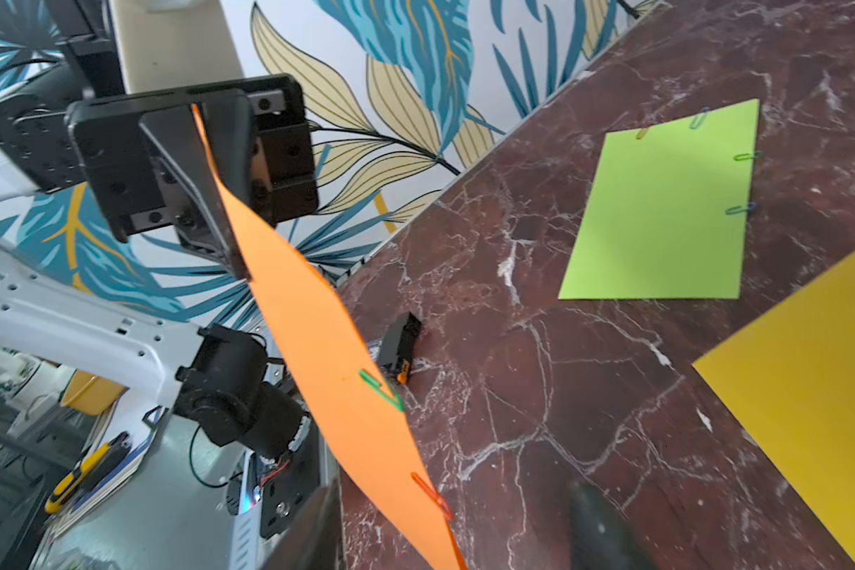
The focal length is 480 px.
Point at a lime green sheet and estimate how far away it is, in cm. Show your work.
Pixel: (657, 217)
Edge pixels: (589, 192), (749, 207)
Span in the image = sqrt((749 - 589)^2 + (207 - 192)^2) = 161 px
Real span ≈ 15.1 cm
Distance from the camera = focal length * real span / span in the image = 480 * 15.1 / 161 = 45.0 cm
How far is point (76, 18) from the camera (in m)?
0.254
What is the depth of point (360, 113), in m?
0.720
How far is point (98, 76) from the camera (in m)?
0.274
